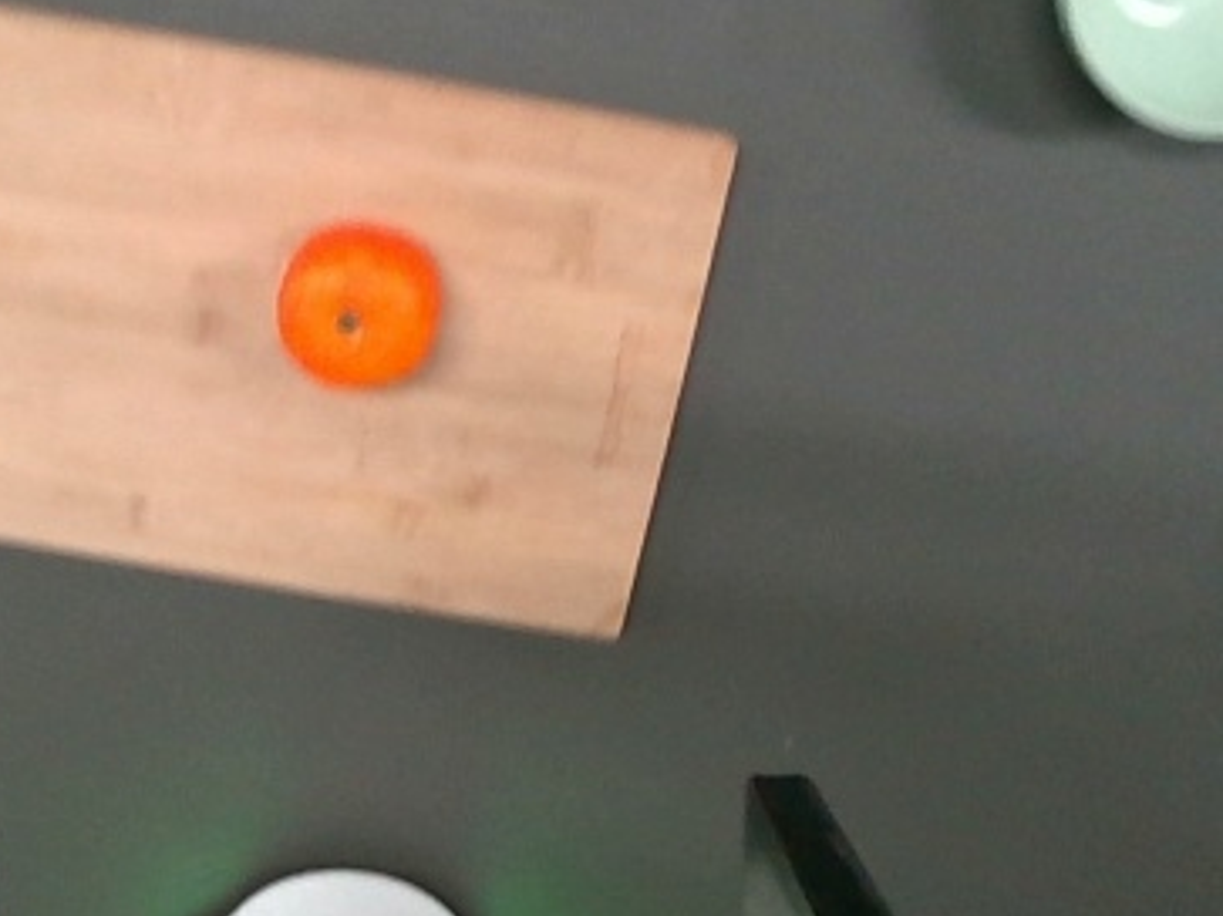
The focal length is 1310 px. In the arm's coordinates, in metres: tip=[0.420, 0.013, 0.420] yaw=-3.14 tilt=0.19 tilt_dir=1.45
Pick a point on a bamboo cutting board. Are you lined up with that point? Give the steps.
Bamboo cutting board: at (139, 173)
Where the gripper would land: (449, 246)
Gap right in the image: about -0.132 m
Gap up in the image: about 0.033 m
Image right, in the arm's axes = (cos(yaw), sin(yaw)) = (cos(-3.14), sin(-3.14)) = (-1.000, -0.002)
Image up, in the arm's axes = (-sin(yaw), cos(yaw)) = (0.002, -1.000)
Move = gap right * image right + gap up * image up = -0.132 * (-1.000, -0.002) + 0.033 * (0.002, -1.000) = (0.132, -0.033) m
Target = tip + move = (0.420, 0.013) + (0.132, -0.033) = (0.552, -0.020) m
Length of the move = sqrt(0.132^2 + (-0.033)^2) = 0.136 m
Lined up (within 0.02 m)? 0.136 >= 0.02, so no
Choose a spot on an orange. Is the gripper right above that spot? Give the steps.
Orange: at (362, 281)
Where the gripper would land: (449, 246)
Gap right in the image: about -0.034 m
Gap up in the image: about -0.003 m
Image right, in the arm's axes = (cos(yaw), sin(yaw)) = (cos(-3.14), sin(-3.14)) = (-1.000, -0.002)
Image up, in the arm's axes = (-sin(yaw), cos(yaw)) = (0.002, -1.000)
Move = gap right * image right + gap up * image up = -0.034 * (-1.000, -0.002) + (-0.003) * (0.002, -1.000) = (0.034, 0.003) m
Target = tip + move = (0.420, 0.013) + (0.034, 0.003) = (0.454, 0.016) m
Length of the move = sqrt(0.034^2 + 0.003^2) = 0.034 m
Lined up (within 0.02 m)? 0.034 >= 0.02, so no
